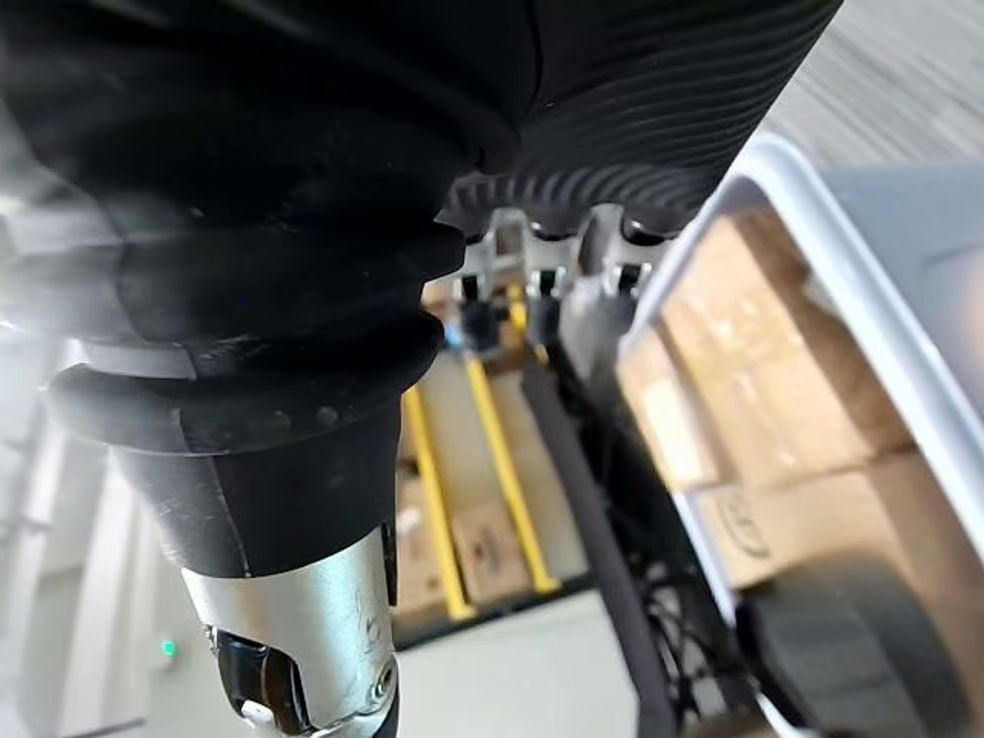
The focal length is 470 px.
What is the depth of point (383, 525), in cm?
7.7
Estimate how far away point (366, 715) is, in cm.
8.5
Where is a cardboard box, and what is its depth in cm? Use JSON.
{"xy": [794, 398], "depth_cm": 33.6}
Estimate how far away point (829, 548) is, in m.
0.328
